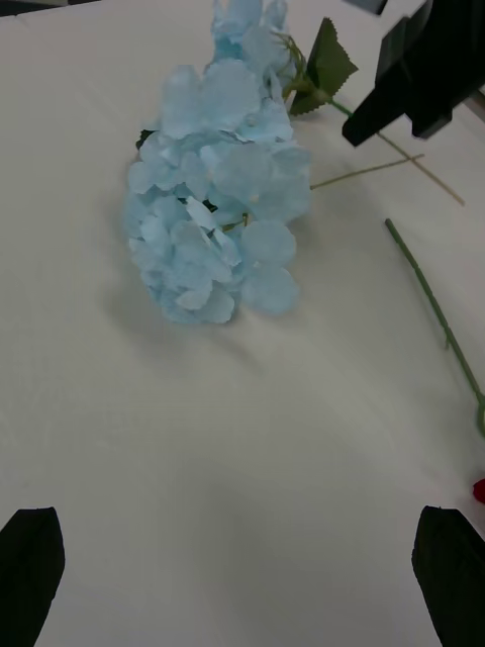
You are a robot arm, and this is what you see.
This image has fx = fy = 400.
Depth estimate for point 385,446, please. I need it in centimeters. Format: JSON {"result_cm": 30.9}
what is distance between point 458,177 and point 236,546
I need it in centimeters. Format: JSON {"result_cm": 48.2}
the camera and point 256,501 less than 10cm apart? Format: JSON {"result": false}
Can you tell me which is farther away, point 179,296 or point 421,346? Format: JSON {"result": "point 421,346"}
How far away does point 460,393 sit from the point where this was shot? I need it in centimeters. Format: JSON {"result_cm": 35.2}
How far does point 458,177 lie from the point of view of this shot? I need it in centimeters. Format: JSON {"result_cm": 48.5}
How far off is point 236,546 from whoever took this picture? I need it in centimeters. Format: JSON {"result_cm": 25.1}
